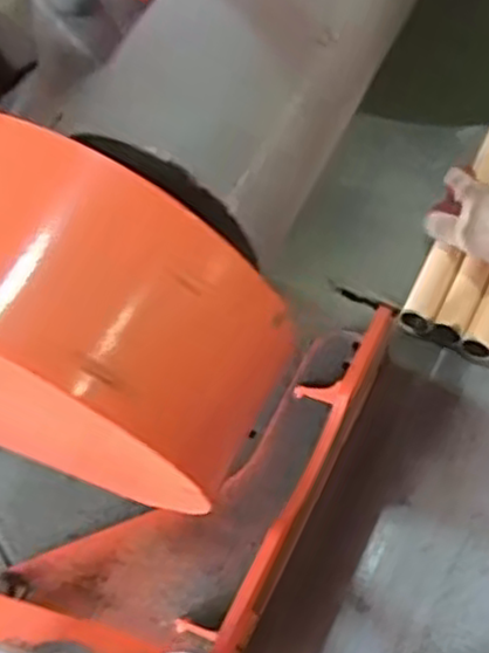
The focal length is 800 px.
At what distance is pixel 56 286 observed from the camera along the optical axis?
22.3 centimetres

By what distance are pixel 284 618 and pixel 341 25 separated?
38.9 centimetres

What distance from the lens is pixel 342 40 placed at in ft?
1.010

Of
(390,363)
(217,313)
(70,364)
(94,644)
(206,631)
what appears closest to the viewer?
(70,364)

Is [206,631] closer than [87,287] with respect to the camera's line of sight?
No

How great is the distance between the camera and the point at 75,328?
0.220 metres

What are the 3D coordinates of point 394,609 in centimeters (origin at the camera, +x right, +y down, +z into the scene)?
(10.8, 20.5, 55.0)

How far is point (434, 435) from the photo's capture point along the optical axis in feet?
1.996

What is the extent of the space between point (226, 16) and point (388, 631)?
418 mm

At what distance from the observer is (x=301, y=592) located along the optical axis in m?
0.552

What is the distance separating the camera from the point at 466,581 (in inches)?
21.88

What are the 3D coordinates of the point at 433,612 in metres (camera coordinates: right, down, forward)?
(0.136, 0.207, 0.546)

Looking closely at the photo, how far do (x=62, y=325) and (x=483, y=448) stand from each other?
18.03 inches

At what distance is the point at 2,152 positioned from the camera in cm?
23.3

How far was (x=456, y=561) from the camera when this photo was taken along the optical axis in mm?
564

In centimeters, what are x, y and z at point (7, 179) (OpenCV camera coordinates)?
(-6.1, -3.7, 23.0)

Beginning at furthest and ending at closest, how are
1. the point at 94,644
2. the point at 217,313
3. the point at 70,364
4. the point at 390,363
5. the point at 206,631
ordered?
1. the point at 390,363
2. the point at 206,631
3. the point at 94,644
4. the point at 217,313
5. the point at 70,364

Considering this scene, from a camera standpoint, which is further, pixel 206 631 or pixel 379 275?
pixel 379 275

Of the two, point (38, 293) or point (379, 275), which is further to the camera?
point (379, 275)

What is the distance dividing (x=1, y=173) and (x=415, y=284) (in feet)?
1.499

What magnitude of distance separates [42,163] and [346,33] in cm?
13.4

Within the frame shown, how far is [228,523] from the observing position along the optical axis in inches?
23.37

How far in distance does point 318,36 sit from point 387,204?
42.5cm
